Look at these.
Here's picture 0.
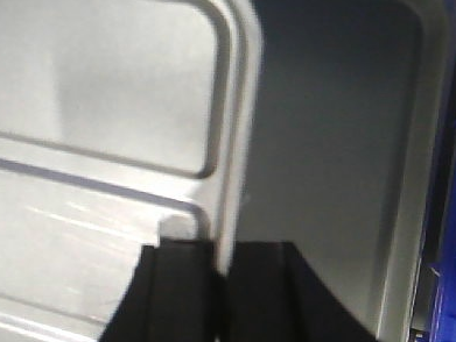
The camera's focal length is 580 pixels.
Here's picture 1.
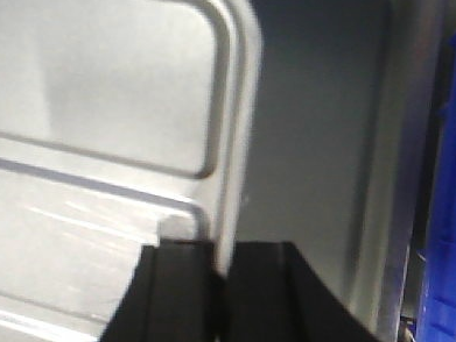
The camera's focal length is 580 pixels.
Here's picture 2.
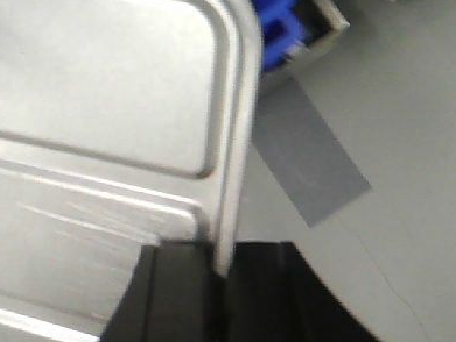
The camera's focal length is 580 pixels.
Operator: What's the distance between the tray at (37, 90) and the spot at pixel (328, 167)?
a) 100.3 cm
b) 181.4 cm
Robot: a)
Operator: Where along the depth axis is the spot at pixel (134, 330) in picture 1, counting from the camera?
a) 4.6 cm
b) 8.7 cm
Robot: b)
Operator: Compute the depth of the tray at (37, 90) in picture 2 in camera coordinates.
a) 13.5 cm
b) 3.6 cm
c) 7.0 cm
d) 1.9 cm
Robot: a)
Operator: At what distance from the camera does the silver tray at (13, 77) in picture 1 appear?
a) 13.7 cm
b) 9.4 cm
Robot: a)
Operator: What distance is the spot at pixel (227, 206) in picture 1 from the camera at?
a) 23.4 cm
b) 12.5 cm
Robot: b)
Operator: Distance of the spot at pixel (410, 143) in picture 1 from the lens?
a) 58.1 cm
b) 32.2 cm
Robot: b)
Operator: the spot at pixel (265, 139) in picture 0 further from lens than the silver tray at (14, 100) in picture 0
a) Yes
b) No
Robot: a)
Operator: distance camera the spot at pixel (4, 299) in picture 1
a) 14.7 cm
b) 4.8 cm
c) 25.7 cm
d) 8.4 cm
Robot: a)
